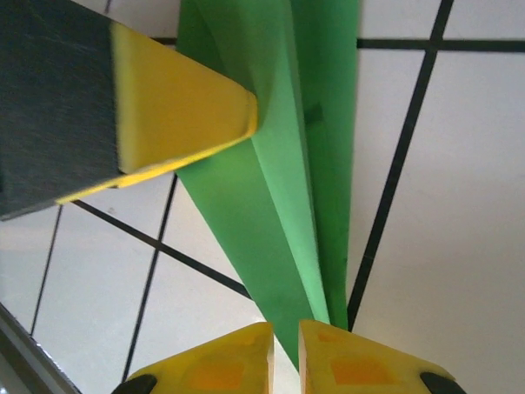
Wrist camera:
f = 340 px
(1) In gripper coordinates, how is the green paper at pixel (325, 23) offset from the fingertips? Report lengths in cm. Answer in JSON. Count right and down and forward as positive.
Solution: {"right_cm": 1.5, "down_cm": -7.8, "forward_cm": 7.3}
